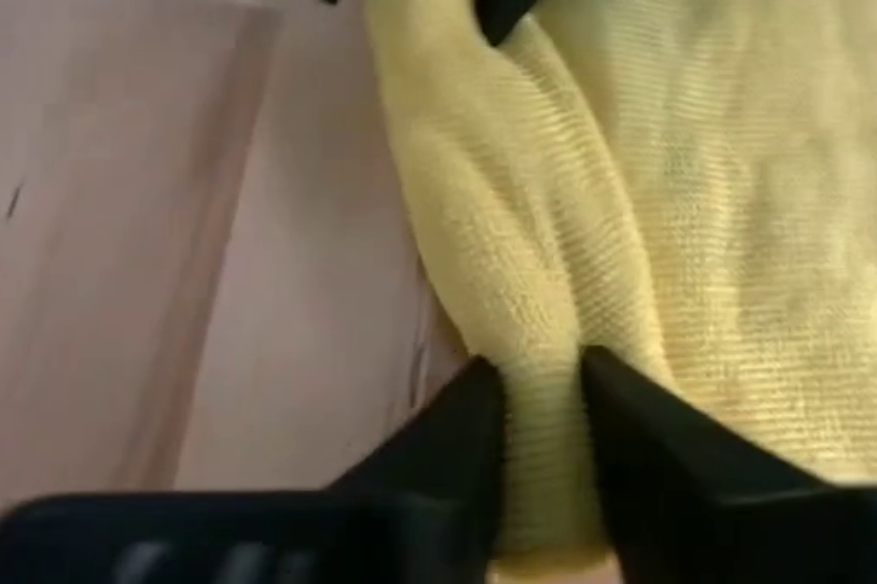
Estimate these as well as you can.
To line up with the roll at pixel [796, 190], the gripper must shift right.
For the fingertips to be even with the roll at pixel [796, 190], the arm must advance 0.035 m.
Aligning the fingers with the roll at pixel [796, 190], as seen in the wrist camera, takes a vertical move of 0.029 m up.
